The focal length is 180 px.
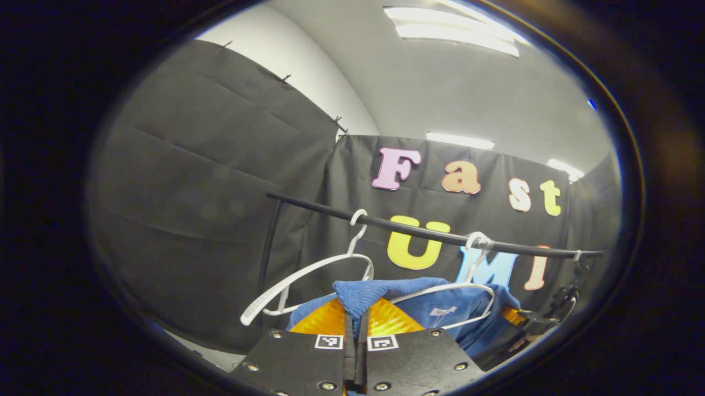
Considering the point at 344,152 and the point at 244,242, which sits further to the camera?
the point at 344,152

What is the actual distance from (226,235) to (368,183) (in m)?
0.92

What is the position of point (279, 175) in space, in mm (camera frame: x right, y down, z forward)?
(-428, -166, 958)

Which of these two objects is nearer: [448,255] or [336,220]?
[448,255]

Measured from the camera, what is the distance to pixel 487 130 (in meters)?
2.17

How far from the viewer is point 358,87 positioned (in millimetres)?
2231

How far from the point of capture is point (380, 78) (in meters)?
1.91

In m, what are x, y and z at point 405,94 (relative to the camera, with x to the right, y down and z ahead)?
(0.804, -1.849, 2.136)

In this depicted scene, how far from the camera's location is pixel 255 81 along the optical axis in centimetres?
69.5

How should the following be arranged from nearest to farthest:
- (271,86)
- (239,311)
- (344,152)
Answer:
(239,311) < (271,86) < (344,152)

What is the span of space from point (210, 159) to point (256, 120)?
0.37 metres

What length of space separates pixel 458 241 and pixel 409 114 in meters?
3.15

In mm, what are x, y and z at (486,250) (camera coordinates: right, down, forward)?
(206, 88, 203)

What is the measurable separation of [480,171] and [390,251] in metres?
0.82

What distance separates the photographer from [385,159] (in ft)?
3.91

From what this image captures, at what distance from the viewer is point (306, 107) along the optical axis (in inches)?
42.72

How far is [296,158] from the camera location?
1066 millimetres

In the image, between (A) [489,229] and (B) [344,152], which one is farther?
(B) [344,152]

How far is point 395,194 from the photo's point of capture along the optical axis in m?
1.08

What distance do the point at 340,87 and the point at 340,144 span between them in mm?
1271

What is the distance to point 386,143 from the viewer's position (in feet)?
4.12

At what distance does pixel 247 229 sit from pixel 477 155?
151.5 cm

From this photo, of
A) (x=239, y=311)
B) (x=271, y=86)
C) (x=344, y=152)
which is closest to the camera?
(x=239, y=311)
